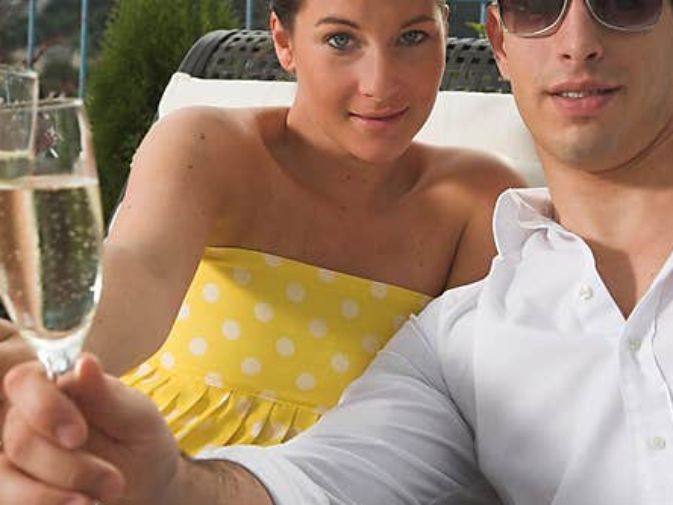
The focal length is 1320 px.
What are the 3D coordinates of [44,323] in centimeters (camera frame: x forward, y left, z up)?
(105, 23, -6)

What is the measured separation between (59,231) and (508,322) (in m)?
0.98

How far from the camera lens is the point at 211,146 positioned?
2238 mm

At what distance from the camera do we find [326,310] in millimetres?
2310

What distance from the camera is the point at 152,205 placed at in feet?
6.84

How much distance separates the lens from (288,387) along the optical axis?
230cm

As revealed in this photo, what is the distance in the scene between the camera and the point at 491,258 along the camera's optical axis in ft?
7.70

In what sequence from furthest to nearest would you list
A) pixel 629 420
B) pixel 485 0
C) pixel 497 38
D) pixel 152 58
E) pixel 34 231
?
pixel 485 0 → pixel 152 58 → pixel 497 38 → pixel 629 420 → pixel 34 231

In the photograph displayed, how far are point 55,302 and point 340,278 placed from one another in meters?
1.29

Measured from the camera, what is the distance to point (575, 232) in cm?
197

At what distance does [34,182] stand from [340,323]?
50.8 inches

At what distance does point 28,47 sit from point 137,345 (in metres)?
4.65

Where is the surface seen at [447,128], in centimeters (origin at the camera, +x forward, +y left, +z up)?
(269, -23, 25)

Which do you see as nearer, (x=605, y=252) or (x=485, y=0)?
(x=605, y=252)

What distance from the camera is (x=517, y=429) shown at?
6.01ft

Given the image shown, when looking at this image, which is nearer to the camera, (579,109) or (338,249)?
(579,109)

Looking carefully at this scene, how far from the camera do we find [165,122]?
2.27m

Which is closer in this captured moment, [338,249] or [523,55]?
[523,55]

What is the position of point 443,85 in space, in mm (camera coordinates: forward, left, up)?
(2838, -231, 360)

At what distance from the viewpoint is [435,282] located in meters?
2.39

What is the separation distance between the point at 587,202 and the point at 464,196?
44 cm

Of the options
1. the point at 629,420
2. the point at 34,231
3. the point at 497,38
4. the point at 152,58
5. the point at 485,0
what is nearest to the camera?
the point at 34,231

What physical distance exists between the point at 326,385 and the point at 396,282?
0.23 metres
